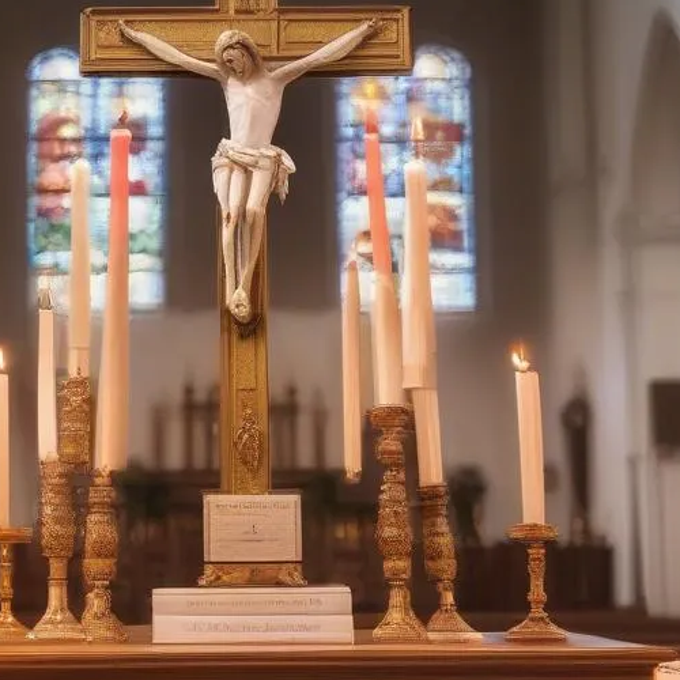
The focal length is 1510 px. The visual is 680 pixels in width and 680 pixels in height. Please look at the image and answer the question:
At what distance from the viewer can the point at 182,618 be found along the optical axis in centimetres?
233

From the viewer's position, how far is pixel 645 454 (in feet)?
30.3

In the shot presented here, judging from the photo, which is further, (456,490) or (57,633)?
(456,490)

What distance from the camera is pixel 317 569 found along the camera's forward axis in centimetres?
900

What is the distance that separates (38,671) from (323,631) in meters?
0.45

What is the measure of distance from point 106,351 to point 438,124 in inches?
313

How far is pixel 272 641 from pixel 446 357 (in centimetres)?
766

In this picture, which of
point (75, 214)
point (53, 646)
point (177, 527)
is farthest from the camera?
point (177, 527)

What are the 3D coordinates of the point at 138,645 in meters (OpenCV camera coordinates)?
(-0.30, 0.46, 2.25)

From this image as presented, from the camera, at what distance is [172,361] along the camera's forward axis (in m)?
9.87

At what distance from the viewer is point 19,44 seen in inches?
402

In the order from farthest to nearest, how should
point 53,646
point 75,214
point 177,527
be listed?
point 177,527 > point 75,214 > point 53,646

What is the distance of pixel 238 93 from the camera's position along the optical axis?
2919 mm

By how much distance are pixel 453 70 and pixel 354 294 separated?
794 cm

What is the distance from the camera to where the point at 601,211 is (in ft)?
32.4

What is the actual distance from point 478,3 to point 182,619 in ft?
28.2

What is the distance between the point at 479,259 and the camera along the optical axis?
33.0ft

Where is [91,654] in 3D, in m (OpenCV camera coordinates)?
(-0.35, 0.44, 2.09)

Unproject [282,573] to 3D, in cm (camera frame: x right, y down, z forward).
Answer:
(-10, 39, 250)

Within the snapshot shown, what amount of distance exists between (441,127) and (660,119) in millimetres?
1450

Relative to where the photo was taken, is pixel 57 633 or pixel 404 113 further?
pixel 404 113

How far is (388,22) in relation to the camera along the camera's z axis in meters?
3.08

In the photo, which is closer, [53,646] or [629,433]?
[53,646]
